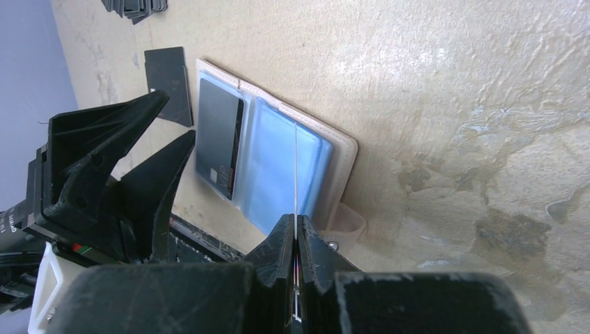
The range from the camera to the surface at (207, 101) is 24.1 centimeters.
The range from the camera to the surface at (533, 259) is 11.8 centimeters.
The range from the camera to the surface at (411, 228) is 15.2 centimeters.
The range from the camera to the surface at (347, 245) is 18.2 centimeters.
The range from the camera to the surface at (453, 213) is 13.5 centimeters.
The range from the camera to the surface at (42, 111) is 58.6 centimeters.
